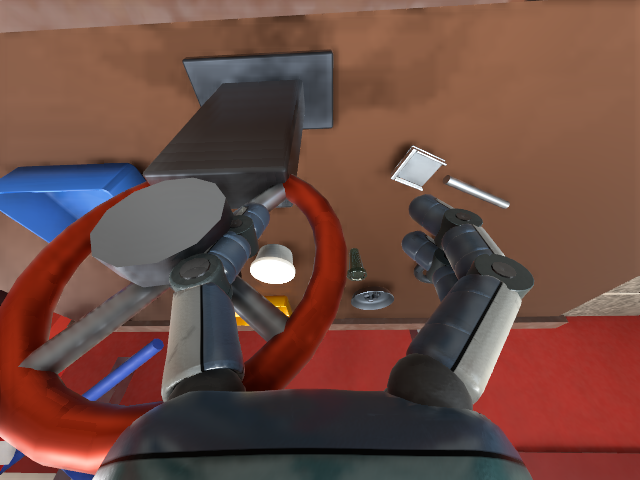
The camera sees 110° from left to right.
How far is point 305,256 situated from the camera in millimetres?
508

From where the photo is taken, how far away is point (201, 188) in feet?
0.340

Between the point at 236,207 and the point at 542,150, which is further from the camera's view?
the point at 542,150

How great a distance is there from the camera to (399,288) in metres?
0.620

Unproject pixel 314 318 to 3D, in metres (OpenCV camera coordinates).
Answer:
(-0.002, 0.029, 0.084)

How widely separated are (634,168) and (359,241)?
1.375ft

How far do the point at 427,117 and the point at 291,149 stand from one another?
21.9cm

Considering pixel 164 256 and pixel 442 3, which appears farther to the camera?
pixel 442 3

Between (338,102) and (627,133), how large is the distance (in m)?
0.380

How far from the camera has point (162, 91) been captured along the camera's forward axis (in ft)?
0.855

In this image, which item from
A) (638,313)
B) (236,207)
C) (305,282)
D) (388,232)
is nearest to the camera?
(236,207)

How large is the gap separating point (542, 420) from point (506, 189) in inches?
131.69

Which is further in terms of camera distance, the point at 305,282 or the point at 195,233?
the point at 305,282

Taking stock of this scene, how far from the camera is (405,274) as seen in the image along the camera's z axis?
1.850 feet

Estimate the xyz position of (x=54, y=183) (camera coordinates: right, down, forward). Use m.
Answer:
(-0.352, -0.075, 0.299)

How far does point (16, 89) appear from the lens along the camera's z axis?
260 millimetres

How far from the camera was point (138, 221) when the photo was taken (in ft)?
0.299

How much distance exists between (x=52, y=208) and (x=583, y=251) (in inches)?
40.29

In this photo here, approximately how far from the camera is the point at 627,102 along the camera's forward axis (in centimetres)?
26.6

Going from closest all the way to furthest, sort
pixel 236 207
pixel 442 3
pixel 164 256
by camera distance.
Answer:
pixel 164 256 → pixel 236 207 → pixel 442 3

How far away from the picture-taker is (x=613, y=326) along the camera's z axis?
111.61 inches

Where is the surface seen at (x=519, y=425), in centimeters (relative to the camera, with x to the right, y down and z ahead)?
(200.8, 186.7, 227.3)

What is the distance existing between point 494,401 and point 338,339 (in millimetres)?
1749
